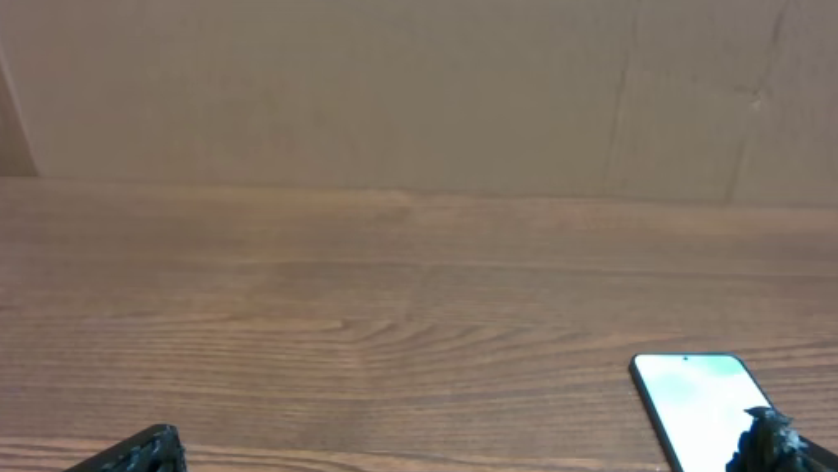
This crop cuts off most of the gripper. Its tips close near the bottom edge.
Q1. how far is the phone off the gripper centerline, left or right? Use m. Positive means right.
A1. 0.162

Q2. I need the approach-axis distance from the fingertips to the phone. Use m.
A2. 0.200

